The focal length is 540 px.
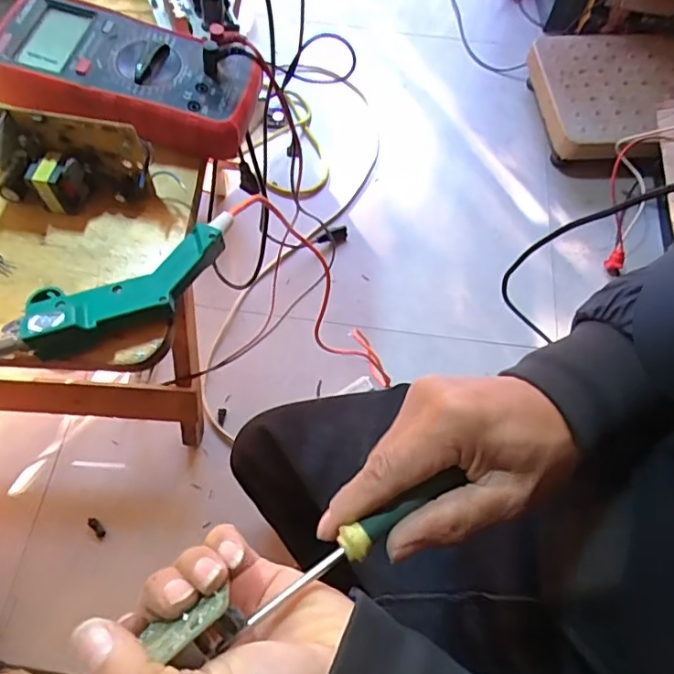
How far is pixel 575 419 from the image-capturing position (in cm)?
29.0

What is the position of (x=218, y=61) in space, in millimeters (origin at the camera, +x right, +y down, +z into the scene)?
(-87, -203, 389)

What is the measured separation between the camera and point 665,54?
111.1cm

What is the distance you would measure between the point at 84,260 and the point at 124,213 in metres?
0.044

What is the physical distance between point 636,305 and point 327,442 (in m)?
0.330

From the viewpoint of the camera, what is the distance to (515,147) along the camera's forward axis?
3.746 feet

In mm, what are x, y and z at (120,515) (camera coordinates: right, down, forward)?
(-321, 263, 819)

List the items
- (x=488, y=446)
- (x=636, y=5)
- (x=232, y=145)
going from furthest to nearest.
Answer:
(x=636, y=5) → (x=232, y=145) → (x=488, y=446)

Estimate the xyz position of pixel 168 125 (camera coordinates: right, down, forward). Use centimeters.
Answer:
(-11.9, -15.0, 37.7)

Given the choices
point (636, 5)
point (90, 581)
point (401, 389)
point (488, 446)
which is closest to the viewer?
point (488, 446)

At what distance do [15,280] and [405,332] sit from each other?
2.254ft

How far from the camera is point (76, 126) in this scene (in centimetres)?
33.7

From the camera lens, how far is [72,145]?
352 mm

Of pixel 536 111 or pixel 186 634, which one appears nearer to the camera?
pixel 186 634

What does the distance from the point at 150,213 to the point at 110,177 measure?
36 millimetres

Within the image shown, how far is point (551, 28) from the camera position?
3.849 feet

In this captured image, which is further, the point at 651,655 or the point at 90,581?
the point at 90,581

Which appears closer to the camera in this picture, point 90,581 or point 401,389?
point 401,389

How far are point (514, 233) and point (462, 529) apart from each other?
88.6 centimetres

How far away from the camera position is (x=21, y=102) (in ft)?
1.232

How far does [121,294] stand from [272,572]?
185mm

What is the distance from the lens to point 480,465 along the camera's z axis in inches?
10.73

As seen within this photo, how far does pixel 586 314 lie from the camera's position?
1.123 feet
